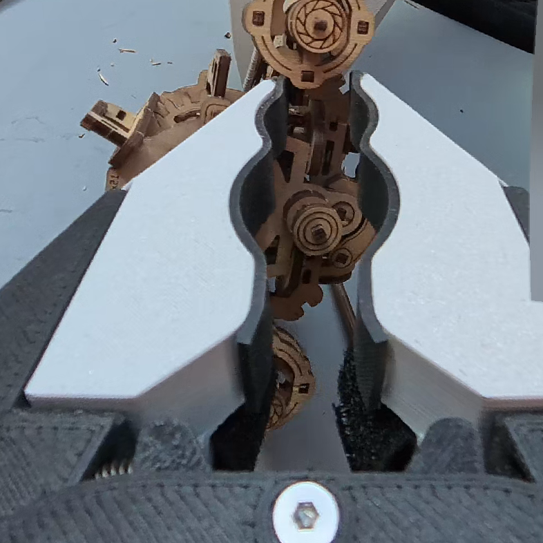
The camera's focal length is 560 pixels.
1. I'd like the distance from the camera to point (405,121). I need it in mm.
Estimated at 106 mm.
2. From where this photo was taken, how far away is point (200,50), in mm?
Around 269 mm.
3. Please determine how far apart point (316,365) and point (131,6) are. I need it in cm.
About 20.0 cm apart.
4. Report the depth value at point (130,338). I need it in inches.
Looks like 3.0 in.
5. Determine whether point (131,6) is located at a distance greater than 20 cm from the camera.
yes
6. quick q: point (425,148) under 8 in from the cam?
yes
